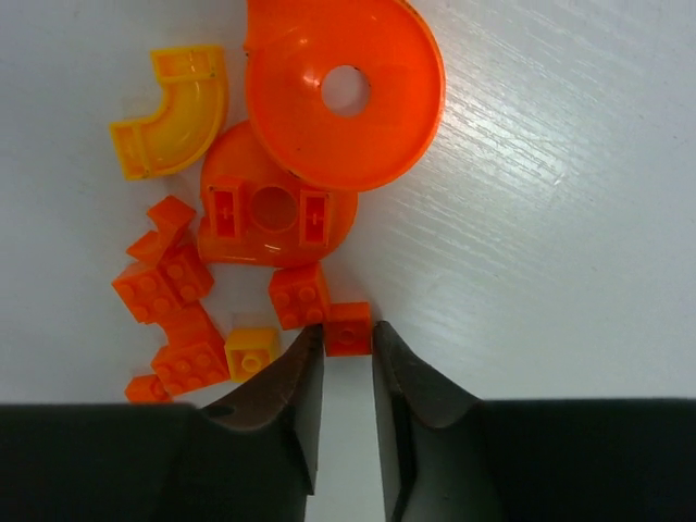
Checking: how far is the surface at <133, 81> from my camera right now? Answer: roughly 0.117 meters
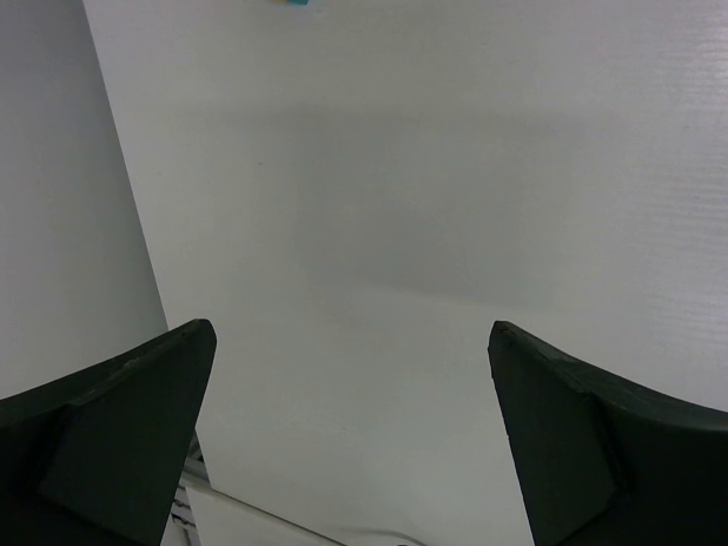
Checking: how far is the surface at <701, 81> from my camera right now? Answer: roughly 0.183 meters
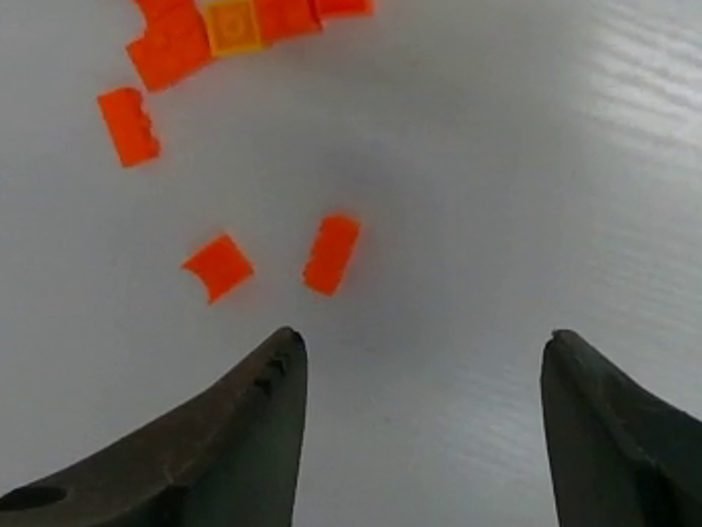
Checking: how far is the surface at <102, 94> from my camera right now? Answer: roughly 0.263 meters
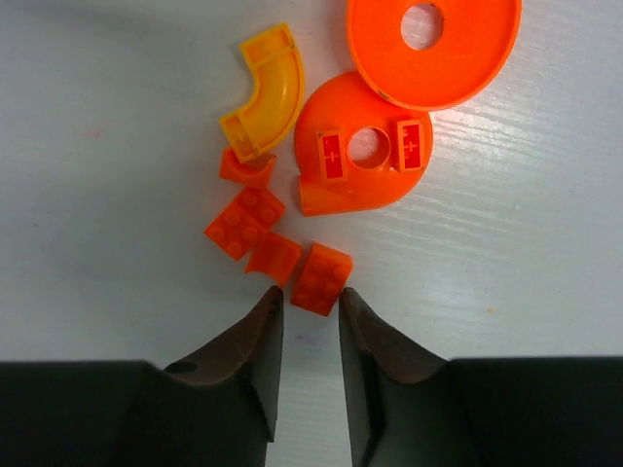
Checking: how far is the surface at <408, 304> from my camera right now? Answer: roughly 0.154 meters
